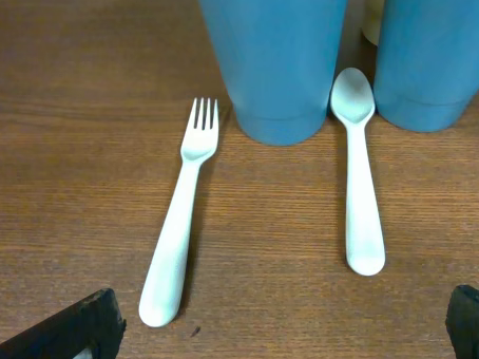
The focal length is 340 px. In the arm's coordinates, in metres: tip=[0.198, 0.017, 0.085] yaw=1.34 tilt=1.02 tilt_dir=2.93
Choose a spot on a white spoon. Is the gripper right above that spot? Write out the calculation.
White spoon: at (353, 108)
Where the gripper would land: (293, 350)
Error right in the picture ≈ 0.046 m
Error up in the picture ≈ 0.161 m
Picture right, in the arm's axes = (cos(yaw), sin(yaw)) = (cos(1.34), sin(1.34)) = (0.229, 0.973)
Picture up, in the arm's axes = (-sin(yaw), cos(yaw)) = (-0.973, 0.229)
Move = error right * picture right + error up * picture up = 0.046 * (0.229, 0.973) + 0.161 * (-0.973, 0.229) = (-0.146, 0.082) m
Goal = tip + move = (0.198, 0.017) + (-0.146, 0.082) = (0.052, 0.099) m
Distance to move = sqrt((-0.146)^2 + 0.082^2) = 0.167 m
Lined up (within 0.02 m)? 0.167 >= 0.02, so no
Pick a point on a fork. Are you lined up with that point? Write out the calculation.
Fork: at (164, 284)
Where the gripper would land: (293, 350)
Error right in the picture ≈ -0.071 m
Error up in the picture ≈ 0.032 m
Picture right, in the arm's axes = (cos(yaw), sin(yaw)) = (cos(1.34), sin(1.34)) = (0.229, 0.973)
Picture up, in the arm's axes = (-sin(yaw), cos(yaw)) = (-0.973, 0.229)
Move = error right * picture right + error up * picture up = -0.071 * (0.229, 0.973) + 0.032 * (-0.973, 0.229) = (-0.047, -0.062) m
Goal = tip + move = (0.198, 0.017) + (-0.047, -0.062) = (0.151, -0.045) m
Distance to move = sqrt((-0.047)^2 + (-0.062)^2) = 0.078 m
Lined up (within 0.02 m)? 0.078 >= 0.02, so no
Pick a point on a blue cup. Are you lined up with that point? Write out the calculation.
Blue cup: at (273, 31)
Where the gripper would land: (293, 350)
Error right in the picture ≈ -0.007 m
Error up in the picture ≈ 0.131 m
Picture right, in the arm's axes = (cos(yaw), sin(yaw)) = (cos(1.34), sin(1.34)) = (0.229, 0.973)
Picture up, in the arm's axes = (-sin(yaw), cos(yaw)) = (-0.973, 0.229)
Move = error right * picture right + error up * picture up = -0.007 * (0.229, 0.973) + 0.131 * (-0.973, 0.229) = (-0.129, 0.023) m
Goal = tip + move = (0.198, 0.017) + (-0.129, 0.023) = (0.069, 0.040) m
Distance to move = sqrt((-0.129)^2 + 0.023^2) = 0.131 m
Lined up (within 0.02 m)? 0.131 >= 0.02, so no
